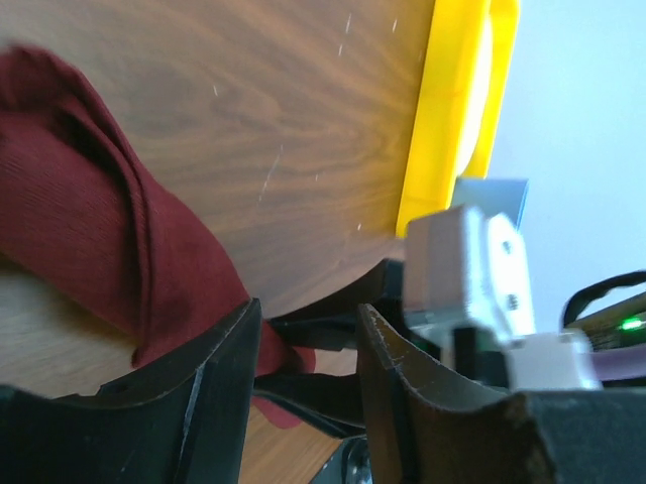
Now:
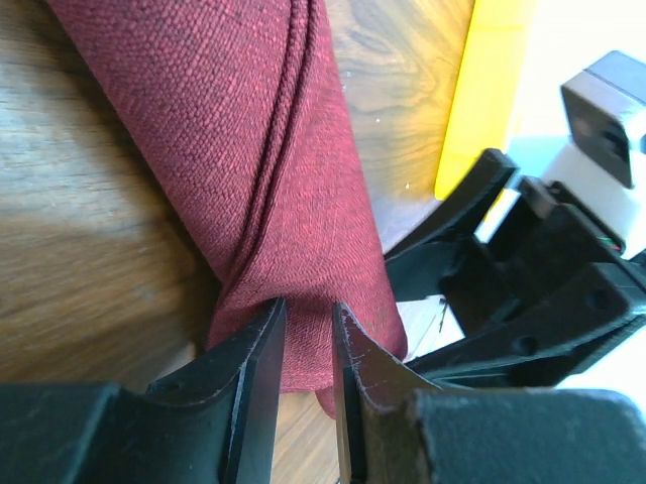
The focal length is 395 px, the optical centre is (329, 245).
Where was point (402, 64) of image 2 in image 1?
[339, 133]
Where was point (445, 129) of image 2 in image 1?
[402, 177]
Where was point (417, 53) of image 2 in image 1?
[356, 123]
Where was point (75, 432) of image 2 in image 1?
on the gripper
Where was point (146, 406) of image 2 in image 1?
on the gripper
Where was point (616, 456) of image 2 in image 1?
on the gripper
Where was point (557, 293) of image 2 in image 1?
moved
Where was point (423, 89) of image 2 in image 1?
[367, 148]
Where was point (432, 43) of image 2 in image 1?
[373, 113]
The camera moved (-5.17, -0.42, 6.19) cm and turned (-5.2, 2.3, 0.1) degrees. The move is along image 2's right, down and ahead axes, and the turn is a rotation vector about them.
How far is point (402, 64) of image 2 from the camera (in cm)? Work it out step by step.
In image 1: (339, 133)
Lens distortion: small
With the camera's turn undone = (339, 133) rotated by (5.2, -2.3, -0.1) degrees = (323, 93)
Disparity in x = 323 - 402 = -79 px
Pixels from centre = 323 - 329 = -6 px
Depth = (focal length × move right - pixels from centre × move ahead) / disparity = (395 × (-5.17) - (-6) × 6.19) / (-79) = (-2042.15 - (-37.14)) / (-79) = -2005.01 / (-79) = 25.4 cm
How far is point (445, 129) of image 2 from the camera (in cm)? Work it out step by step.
In image 1: (402, 177)
Lens distortion: small
With the camera's turn undone = (402, 177) rotated by (5.2, -2.3, -0.1) degrees = (387, 140)
Disparity in x = 387 - 445 = -58 px
Pixels from centre = 387 - 329 = 58 px
Depth = (focal length × move right - pixels from centre × move ahead) / disparity = (395 × (-5.17) - 58 × 6.19) / (-58) = (-2042.15 - 359.02) / (-58) = -2401.17 / (-58) = 41.4 cm
